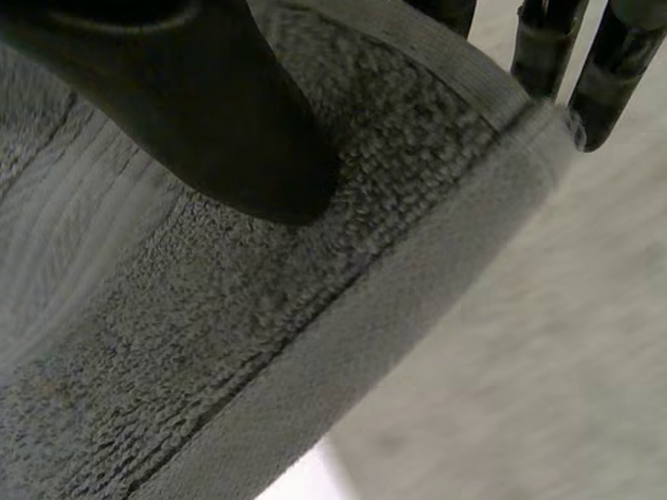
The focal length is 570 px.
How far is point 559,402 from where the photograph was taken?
0.526 metres

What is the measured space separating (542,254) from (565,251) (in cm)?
2.3

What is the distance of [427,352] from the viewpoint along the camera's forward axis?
60.4cm

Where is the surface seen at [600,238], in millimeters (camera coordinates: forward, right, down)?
(537, 259, -11)

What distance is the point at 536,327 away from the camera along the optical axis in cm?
55.2

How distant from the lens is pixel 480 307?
1.917 ft

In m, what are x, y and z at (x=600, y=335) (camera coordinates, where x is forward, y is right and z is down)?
(0.519, 0.252, 0.080)

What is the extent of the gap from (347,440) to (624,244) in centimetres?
35.6

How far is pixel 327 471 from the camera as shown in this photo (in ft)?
2.009

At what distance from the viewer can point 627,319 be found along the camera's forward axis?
51.0 centimetres

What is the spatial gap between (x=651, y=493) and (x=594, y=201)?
0.272 meters

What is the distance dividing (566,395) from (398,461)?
0.623ft

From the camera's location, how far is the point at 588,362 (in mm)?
520

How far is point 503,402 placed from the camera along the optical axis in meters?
0.553

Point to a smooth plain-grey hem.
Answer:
(342, 373)
